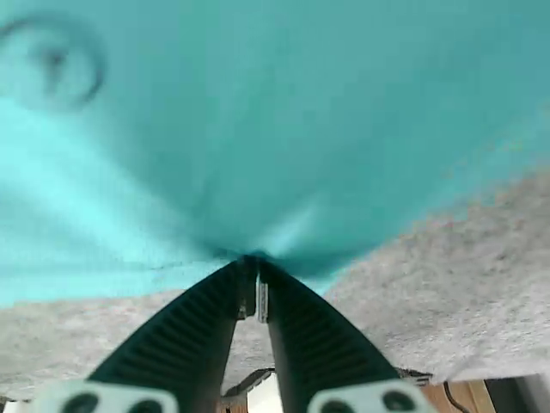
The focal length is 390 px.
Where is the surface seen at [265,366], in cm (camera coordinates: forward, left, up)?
(23.7, 1.1, -9.8)

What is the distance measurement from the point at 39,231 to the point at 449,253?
5.63 inches

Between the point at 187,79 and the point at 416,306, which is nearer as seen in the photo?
the point at 187,79

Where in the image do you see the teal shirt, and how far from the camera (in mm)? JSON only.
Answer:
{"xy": [215, 129], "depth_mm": 97}

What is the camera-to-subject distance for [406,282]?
0.16 m

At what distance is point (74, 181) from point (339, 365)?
0.278 feet

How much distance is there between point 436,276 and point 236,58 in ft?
0.41

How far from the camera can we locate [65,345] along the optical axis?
19.6cm

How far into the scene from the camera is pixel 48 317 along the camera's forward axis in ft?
0.56

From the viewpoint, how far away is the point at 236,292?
116mm

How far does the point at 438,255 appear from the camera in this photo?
0.15 m

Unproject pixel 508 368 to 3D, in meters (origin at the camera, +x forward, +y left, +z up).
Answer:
(0.276, -0.160, -0.115)

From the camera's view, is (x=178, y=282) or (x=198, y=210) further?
(x=178, y=282)

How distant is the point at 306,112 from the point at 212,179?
0.04 meters

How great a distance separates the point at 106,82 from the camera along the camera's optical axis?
8.5 cm

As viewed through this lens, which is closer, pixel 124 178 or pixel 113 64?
pixel 113 64

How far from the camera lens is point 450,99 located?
0.09m

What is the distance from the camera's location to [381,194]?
0.12m
